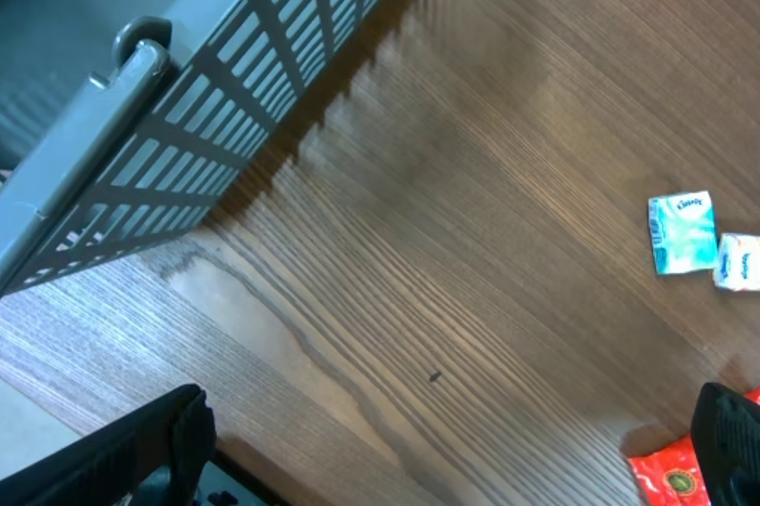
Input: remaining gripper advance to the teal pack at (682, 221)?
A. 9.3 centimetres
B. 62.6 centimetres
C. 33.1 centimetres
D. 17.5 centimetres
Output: C
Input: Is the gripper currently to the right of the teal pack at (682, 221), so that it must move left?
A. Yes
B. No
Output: B
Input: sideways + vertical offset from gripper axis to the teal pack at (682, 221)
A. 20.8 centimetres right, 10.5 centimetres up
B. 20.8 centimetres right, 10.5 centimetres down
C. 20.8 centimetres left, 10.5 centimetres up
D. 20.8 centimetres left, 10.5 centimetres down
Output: B
